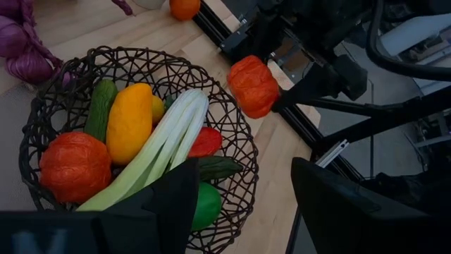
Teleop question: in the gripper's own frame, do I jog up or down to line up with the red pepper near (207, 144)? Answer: down
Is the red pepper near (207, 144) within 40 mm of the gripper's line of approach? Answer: no
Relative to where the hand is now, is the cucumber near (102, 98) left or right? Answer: left
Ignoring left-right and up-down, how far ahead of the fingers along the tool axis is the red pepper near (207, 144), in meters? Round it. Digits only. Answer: 0.26
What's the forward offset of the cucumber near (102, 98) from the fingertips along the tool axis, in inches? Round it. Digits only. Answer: 9
